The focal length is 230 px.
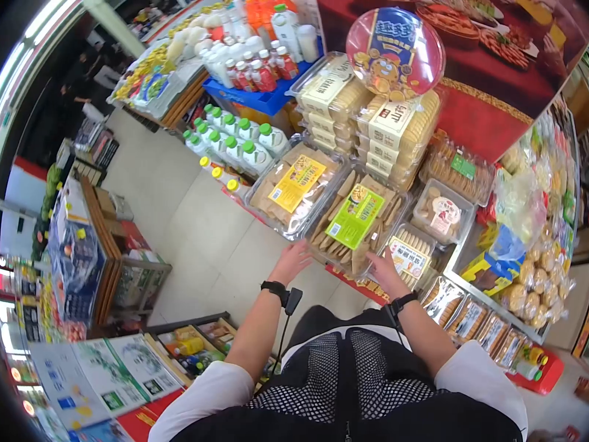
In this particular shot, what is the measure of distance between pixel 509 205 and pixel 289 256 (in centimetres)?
67.3

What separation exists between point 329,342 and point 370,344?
9.3 cm

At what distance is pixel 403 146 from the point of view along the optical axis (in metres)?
0.485

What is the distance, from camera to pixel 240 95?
2.496ft

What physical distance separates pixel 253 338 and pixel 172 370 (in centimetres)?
67.3

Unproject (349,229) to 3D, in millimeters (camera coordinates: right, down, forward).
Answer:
(167, 25, 676)

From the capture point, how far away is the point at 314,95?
0.549 meters

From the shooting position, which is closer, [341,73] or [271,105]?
[341,73]

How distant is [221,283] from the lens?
1.642 metres

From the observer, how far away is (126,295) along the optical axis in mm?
1468

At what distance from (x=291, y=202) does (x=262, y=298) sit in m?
0.332

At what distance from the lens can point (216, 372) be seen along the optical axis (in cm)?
31.1

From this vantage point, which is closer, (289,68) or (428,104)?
(428,104)

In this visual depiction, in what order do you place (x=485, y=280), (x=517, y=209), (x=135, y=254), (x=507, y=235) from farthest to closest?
(x=135, y=254), (x=485, y=280), (x=507, y=235), (x=517, y=209)

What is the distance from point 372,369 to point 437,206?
0.527m

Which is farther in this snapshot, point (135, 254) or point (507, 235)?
point (135, 254)

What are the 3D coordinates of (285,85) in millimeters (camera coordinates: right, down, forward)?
(-42, -486, 709)

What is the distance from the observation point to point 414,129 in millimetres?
463

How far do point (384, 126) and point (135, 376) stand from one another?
1214 millimetres

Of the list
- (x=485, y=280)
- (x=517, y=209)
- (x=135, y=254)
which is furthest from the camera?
(x=135, y=254)

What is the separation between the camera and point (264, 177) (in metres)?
0.801

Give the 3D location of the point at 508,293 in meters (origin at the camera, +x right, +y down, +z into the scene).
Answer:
(0.709, 0.243, 0.467)

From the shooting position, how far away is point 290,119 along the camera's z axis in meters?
0.920
